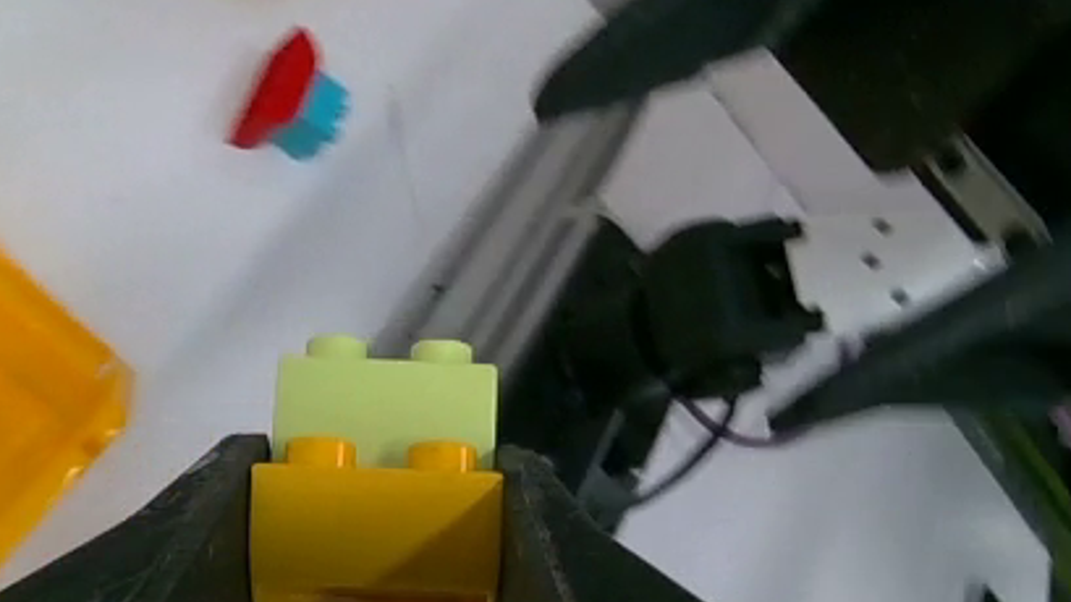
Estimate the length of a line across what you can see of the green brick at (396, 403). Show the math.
True span ~ 3.1 cm
Edge pixels: (275, 397), (495, 408)
Apparent span = sqrt((495 - 275)**2 + (408 - 397)**2) = 220 px
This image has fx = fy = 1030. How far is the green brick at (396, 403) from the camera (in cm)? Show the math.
Depth = focal length * true span / apparent span = 1030 * 3.1 / 220 = 14.5 cm
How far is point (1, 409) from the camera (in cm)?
40.0
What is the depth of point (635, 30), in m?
0.176
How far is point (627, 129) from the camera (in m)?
0.713
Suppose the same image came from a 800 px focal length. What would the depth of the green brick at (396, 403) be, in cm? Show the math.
Depth = focal length * true span / apparent span = 800 * 3.1 / 220 = 11.3 cm
